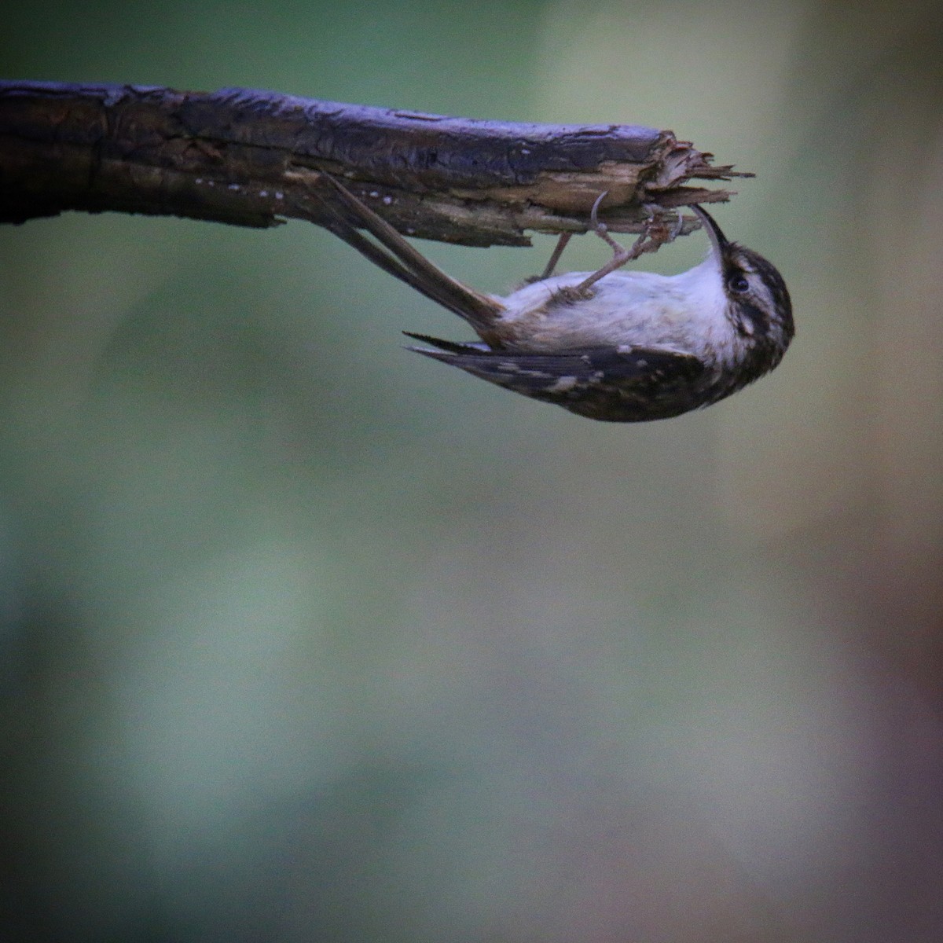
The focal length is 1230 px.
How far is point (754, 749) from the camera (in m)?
0.33
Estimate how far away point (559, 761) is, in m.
0.32
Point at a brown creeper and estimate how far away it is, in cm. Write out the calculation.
Location: (604, 324)
Edge pixels: (333, 230), (786, 347)
Apparent span = √((786 − 333)² + (347 − 230)²) = 468 px
Physical span ≈ 11.0 cm
Distance = focal length × physical span / apparent span = 1230 × 11.0 / 468 = 28.9 cm
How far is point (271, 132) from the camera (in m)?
0.26
